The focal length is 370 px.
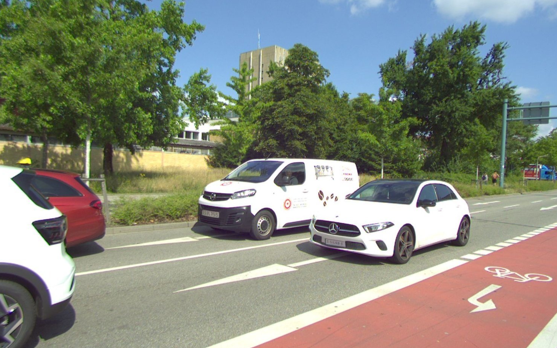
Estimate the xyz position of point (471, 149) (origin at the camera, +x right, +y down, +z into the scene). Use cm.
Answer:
(1433, -174, 2875)

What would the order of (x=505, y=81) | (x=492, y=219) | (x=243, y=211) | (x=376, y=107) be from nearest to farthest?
(x=243, y=211) → (x=492, y=219) → (x=376, y=107) → (x=505, y=81)

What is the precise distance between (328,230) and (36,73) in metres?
6.52

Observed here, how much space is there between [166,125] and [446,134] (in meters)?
37.1

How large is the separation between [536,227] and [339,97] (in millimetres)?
30336

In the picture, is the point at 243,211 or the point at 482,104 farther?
the point at 482,104

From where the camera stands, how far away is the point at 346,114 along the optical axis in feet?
146

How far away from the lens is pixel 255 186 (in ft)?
27.2

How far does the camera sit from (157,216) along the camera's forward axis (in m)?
10.2

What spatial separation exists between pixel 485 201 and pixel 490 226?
12510mm

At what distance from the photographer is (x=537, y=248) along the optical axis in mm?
8294

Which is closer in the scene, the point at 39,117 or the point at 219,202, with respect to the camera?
the point at 219,202

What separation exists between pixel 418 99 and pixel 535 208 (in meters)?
29.5

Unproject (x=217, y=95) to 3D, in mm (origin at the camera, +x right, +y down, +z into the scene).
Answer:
(-3531, -4382, 21478)

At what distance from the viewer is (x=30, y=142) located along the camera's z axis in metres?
24.4

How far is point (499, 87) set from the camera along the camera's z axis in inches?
1673

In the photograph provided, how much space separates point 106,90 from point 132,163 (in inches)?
878

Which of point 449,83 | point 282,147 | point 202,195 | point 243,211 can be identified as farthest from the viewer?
point 449,83

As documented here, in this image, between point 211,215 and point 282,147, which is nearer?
point 211,215

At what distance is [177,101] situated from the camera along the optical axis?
2226 cm

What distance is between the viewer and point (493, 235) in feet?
33.4

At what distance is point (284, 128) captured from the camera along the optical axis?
29743 mm

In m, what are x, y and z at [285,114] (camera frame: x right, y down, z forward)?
(0.59, -5.17, 33.74)
